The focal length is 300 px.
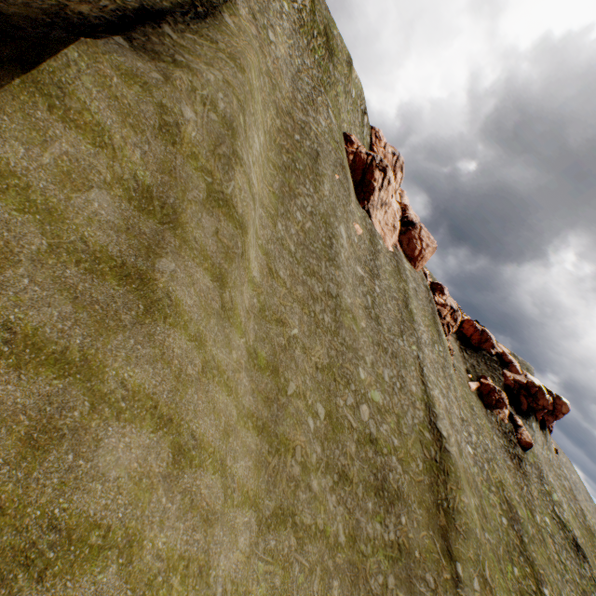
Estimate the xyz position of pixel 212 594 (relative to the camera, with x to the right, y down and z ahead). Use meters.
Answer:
(-2.79, 9.73, 9.77)

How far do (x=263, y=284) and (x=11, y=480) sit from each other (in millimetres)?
13862

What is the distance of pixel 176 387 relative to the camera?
10.3 metres

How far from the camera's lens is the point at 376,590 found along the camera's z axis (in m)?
18.1

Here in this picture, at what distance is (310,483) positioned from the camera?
57.2 ft

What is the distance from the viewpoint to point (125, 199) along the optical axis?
1077 cm

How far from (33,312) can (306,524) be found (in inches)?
642

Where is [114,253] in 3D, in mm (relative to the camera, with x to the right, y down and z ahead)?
(-6138, -1476, 9945)

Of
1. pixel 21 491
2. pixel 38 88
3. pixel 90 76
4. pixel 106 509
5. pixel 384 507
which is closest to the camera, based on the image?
pixel 21 491

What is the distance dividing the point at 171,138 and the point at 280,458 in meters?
16.5

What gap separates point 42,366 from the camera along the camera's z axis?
7379 millimetres

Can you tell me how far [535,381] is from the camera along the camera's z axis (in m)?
58.8

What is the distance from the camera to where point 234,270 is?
49.3 feet

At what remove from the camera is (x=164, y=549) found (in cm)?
854

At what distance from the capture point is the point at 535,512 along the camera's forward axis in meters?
43.7

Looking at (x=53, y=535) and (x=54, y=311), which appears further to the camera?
(x=54, y=311)

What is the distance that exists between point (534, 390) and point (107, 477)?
72620 mm

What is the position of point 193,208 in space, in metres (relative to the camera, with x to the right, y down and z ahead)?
(-4.62, -3.96, 13.14)

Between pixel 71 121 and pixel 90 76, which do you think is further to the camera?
pixel 90 76

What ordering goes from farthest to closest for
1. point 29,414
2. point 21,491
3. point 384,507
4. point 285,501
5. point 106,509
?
point 384,507
point 285,501
point 106,509
point 29,414
point 21,491

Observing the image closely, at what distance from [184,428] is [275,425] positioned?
7.33 meters

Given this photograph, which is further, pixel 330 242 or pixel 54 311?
pixel 330 242

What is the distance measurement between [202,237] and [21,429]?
8905mm
